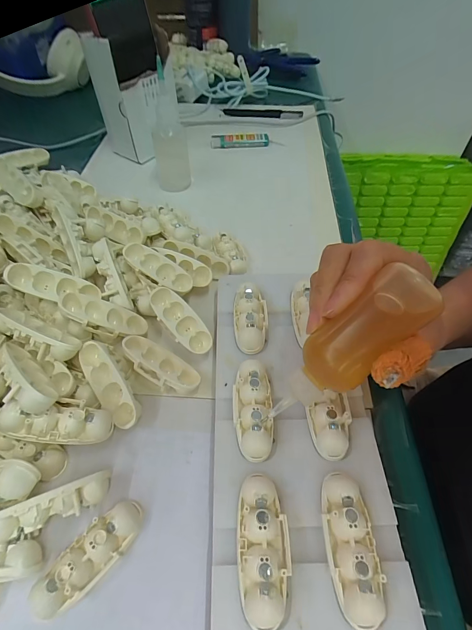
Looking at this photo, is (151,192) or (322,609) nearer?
(322,609)

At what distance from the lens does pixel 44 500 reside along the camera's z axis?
179 millimetres

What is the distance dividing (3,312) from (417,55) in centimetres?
80.0

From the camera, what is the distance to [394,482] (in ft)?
0.68

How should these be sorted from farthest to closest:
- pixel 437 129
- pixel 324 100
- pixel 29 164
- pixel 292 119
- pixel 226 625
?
1. pixel 437 129
2. pixel 324 100
3. pixel 292 119
4. pixel 29 164
5. pixel 226 625

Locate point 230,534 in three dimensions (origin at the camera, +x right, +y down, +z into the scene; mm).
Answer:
(-3, 116, 175)

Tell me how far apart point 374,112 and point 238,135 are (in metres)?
0.48

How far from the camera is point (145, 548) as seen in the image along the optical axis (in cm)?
18.7

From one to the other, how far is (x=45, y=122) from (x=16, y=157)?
29.1cm

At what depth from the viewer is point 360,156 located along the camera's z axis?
0.89 meters

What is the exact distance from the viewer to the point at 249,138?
46.9cm

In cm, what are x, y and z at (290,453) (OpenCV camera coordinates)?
(3.3, 8.4, 20.1)

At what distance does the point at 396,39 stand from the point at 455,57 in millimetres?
245

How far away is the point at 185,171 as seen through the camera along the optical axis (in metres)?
0.41

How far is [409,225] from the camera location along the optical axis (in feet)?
3.26

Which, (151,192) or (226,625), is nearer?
(226,625)

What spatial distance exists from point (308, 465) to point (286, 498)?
0.02 meters

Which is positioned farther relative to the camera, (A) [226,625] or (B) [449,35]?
(B) [449,35]

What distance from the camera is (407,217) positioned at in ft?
3.21

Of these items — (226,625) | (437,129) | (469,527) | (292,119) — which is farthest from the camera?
(437,129)

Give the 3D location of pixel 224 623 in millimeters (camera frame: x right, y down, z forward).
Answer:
(-5, 143, 153)

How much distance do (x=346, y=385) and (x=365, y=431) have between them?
0.06 m

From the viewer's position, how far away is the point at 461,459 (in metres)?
0.26
